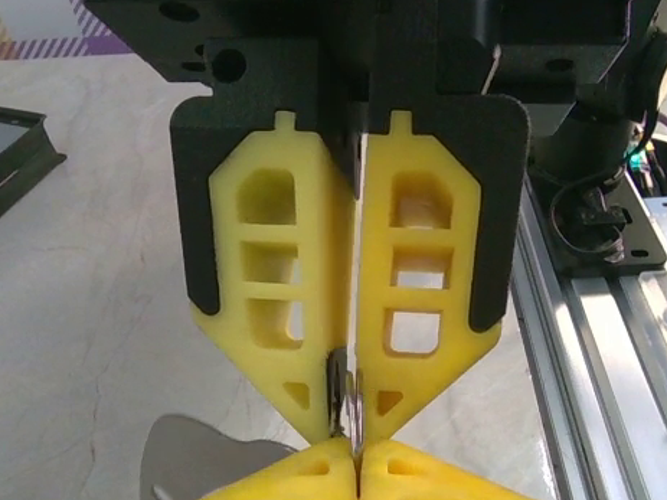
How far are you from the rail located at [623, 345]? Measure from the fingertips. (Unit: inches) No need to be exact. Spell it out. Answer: eleven inches
